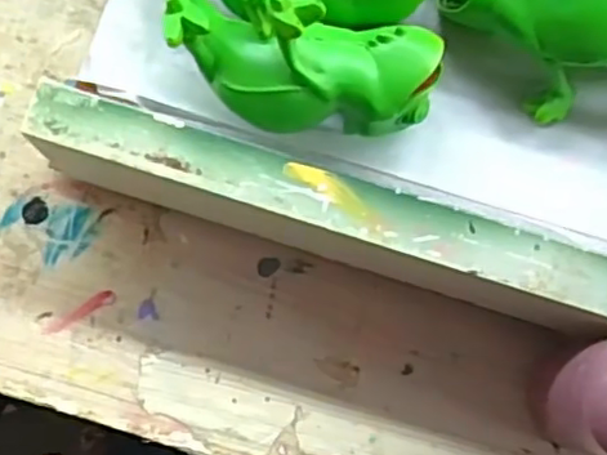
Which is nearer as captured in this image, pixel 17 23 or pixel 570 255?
pixel 570 255

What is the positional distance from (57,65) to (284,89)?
3.95 inches

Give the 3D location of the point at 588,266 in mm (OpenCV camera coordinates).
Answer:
(83, 11, 225)

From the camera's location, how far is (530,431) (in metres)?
0.268

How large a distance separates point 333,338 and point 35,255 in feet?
0.355

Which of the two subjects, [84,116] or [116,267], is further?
[116,267]

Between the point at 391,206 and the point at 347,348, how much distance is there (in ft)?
0.223

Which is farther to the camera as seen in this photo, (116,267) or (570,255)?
(116,267)

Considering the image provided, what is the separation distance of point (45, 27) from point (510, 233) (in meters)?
0.185

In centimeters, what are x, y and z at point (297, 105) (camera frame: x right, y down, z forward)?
(-0.2, -3.8, 24.6)

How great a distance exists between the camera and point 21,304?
0.914 feet

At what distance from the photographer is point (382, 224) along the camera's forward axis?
0.747ft

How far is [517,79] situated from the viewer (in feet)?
0.916

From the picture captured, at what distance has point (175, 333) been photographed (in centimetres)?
27.7

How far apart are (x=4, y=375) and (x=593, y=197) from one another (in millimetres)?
216

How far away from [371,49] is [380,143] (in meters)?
0.041

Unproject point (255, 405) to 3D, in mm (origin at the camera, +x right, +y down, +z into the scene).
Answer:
(-16, 61, 272)

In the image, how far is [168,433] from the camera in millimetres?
271

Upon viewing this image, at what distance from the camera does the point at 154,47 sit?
11.25 inches

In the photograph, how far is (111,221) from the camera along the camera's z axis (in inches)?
11.19

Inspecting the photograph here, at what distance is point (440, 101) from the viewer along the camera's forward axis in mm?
283
